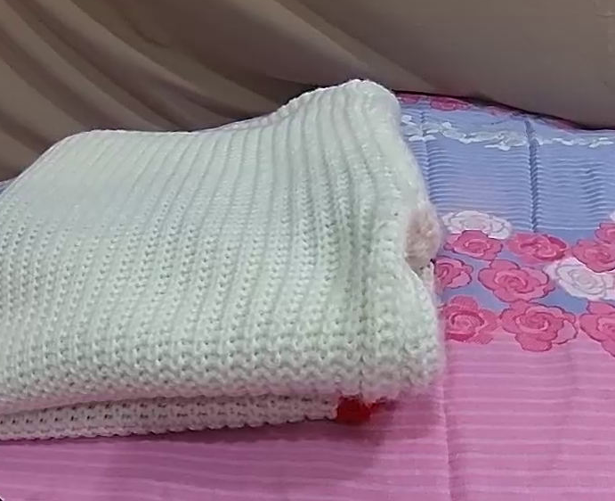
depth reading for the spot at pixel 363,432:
0.199 m
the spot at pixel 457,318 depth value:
0.246 m
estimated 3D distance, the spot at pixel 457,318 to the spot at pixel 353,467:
0.093 m
